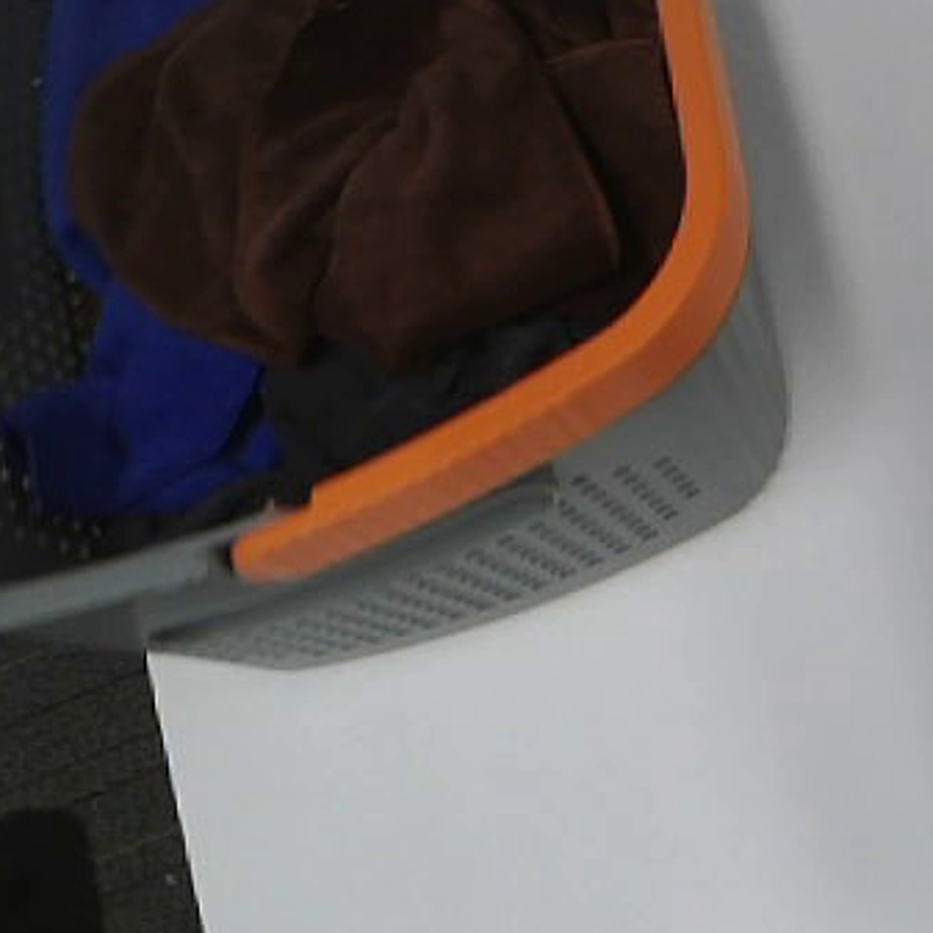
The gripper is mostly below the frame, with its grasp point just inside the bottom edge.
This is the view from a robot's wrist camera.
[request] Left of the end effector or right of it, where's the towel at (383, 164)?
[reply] left
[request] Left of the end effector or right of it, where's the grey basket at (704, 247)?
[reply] right
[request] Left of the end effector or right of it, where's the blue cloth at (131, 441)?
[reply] left
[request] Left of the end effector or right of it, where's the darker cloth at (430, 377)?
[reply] left
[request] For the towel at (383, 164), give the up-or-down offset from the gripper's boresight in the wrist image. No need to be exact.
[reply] 3 centimeters up
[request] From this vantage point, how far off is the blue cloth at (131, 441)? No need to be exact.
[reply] 47 centimeters
